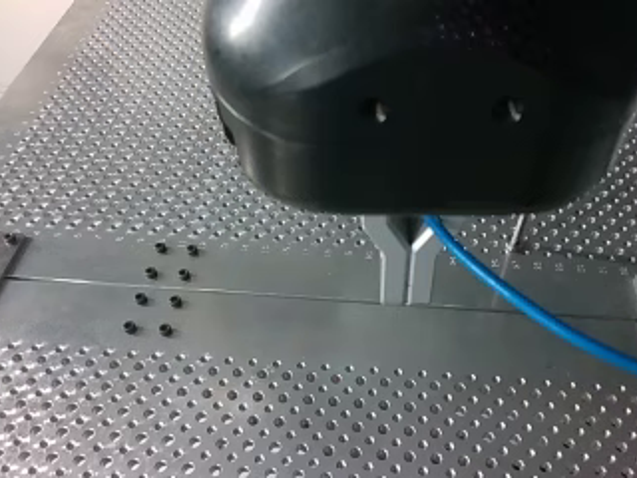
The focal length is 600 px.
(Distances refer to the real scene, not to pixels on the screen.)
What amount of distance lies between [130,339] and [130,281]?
63mm

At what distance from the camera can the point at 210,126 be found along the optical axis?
0.71 m

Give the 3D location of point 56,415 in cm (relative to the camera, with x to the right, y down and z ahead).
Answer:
(-19.9, 13.5, 47.6)

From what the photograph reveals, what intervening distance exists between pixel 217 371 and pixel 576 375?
0.959 feet

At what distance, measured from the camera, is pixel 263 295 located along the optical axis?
1.791ft

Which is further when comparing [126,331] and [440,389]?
[126,331]

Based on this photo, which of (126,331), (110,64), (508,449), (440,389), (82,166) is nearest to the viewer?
(508,449)

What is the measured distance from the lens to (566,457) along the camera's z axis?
434 mm

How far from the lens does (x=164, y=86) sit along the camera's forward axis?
76.6 centimetres

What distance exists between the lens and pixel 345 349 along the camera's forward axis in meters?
0.50

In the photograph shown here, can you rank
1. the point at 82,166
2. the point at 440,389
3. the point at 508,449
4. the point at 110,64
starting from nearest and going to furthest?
the point at 508,449 → the point at 440,389 → the point at 82,166 → the point at 110,64

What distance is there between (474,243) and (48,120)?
1.645 feet

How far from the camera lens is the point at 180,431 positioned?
462 mm

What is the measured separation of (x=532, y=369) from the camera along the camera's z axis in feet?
1.59

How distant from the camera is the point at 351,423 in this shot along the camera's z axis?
18.09 inches

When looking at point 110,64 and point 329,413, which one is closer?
point 329,413

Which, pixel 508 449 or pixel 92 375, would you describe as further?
pixel 92 375

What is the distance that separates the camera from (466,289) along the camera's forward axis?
542 mm

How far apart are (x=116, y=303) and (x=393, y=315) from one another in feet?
0.80

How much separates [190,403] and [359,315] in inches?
6.17

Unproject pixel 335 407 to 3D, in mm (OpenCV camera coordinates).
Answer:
(13, 132, 469)

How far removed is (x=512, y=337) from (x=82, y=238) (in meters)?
0.41

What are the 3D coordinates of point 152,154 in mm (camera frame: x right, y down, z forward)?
(-181, -92, 681)
